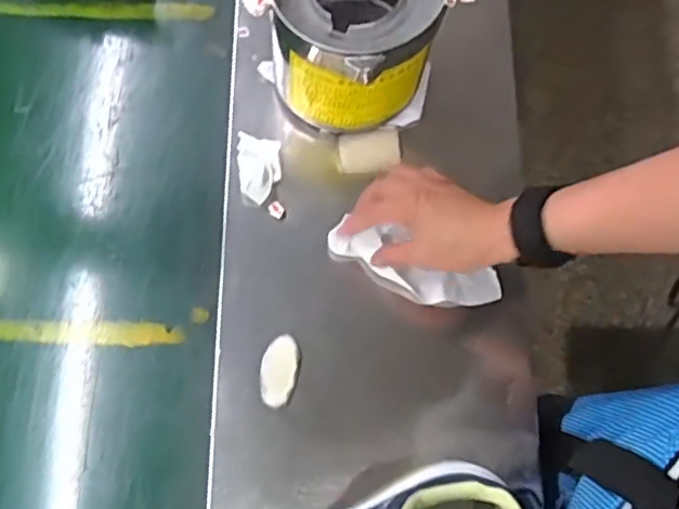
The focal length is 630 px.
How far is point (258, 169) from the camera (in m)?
0.548
